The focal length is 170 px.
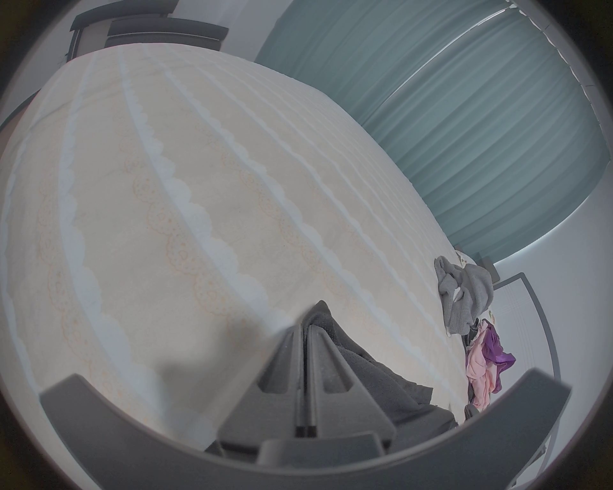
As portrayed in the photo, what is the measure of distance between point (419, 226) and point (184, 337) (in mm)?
565

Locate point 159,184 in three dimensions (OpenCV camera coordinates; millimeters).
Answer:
(-101, -42, 87)

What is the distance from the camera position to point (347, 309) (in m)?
0.13

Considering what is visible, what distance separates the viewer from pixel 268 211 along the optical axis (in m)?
0.13

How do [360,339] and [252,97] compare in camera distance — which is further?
[252,97]

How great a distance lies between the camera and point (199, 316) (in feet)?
0.24

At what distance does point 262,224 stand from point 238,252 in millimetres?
31

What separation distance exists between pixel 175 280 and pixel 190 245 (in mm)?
23

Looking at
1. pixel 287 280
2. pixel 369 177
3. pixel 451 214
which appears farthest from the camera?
pixel 451 214

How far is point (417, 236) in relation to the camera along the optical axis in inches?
14.49

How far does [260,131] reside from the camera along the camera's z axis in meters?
0.18

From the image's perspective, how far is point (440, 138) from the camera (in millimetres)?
884

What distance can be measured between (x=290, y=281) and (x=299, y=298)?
14 mm

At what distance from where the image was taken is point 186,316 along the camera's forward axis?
6.9cm

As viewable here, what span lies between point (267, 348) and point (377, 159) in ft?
2.11

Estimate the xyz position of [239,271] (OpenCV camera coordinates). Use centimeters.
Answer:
(-4.1, 1.6, 9.7)

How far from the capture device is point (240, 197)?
122mm

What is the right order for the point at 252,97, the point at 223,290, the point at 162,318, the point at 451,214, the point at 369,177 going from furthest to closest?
the point at 451,214
the point at 369,177
the point at 252,97
the point at 223,290
the point at 162,318

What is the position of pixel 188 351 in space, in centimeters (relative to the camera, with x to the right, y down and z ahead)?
(-5.7, 5.2, 6.1)

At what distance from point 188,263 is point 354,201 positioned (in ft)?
0.72

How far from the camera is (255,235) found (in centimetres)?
11.5

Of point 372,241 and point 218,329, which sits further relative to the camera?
point 372,241

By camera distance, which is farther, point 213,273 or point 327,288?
point 327,288
